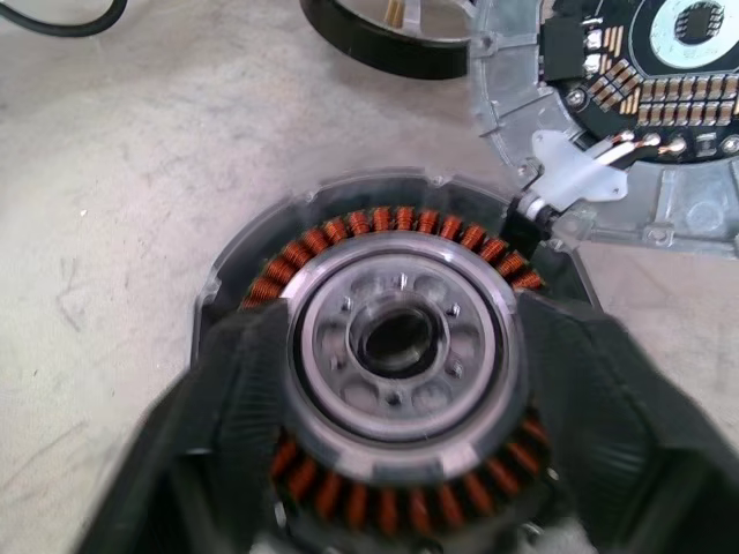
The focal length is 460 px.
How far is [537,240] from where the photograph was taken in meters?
0.114

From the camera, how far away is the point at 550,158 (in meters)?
0.107

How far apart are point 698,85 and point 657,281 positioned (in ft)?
0.199

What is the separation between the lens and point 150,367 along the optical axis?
0.138 m

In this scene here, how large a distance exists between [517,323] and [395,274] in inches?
1.23

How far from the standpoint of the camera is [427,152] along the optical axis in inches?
6.67

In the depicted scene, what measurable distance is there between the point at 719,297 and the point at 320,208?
11.8 centimetres

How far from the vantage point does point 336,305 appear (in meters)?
0.111

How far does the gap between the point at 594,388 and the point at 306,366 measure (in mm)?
58

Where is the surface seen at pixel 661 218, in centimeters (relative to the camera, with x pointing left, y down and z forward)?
(-6.5, -1.2, 9.9)

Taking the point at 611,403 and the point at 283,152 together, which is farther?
the point at 283,152

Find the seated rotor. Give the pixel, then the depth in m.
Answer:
(398,339), 0.110 m

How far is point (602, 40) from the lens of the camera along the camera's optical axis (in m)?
0.101

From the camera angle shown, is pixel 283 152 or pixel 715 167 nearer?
pixel 715 167

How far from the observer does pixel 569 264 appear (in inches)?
4.62

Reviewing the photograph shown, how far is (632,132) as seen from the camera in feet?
0.327

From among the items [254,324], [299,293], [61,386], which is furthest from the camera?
[61,386]

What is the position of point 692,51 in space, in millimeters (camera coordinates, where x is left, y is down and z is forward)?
(-68, -46, 93)
